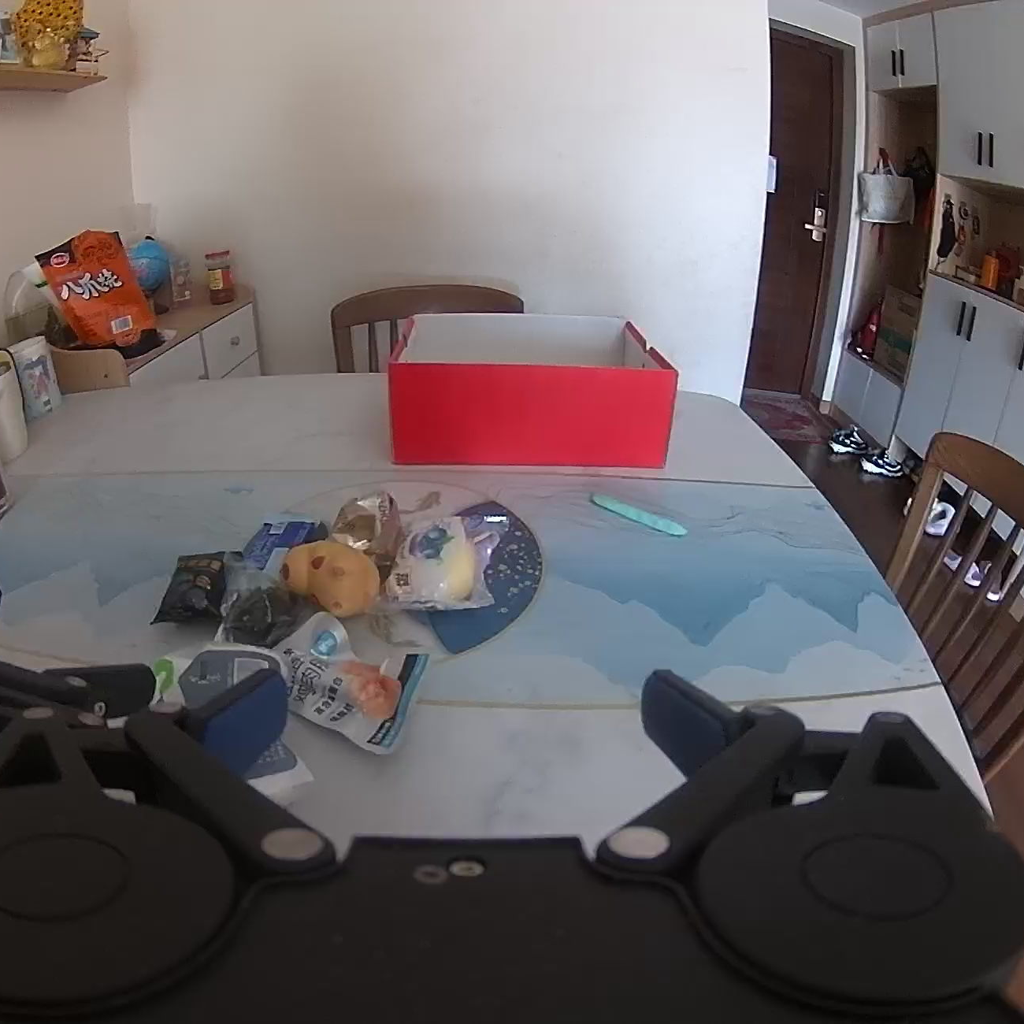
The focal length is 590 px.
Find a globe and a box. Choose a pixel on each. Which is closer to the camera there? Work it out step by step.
Globe: pixel (150, 261), depth ≈ 120.3 cm
Box: pixel (483, 389), depth ≈ 54.0 cm
Comparison: 54.0 < 120.3
Closer: box
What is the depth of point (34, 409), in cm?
77.7
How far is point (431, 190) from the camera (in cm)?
121.2
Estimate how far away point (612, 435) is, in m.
0.566
